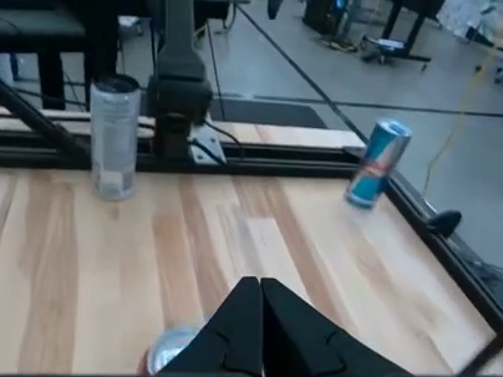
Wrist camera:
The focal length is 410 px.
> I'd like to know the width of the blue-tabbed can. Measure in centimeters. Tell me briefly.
About 4.7 centimeters across.
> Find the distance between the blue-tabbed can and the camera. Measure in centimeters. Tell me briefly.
Its depth is about 57.1 centimeters.
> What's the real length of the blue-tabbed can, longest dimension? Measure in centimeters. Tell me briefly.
13.5 centimeters end to end.
